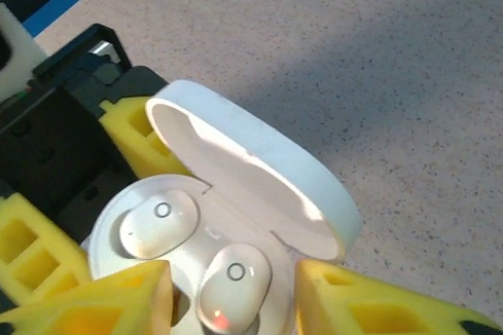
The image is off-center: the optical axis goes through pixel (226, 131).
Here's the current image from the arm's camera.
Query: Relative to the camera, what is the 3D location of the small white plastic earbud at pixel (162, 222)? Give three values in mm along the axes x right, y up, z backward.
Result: -17, -24, -104
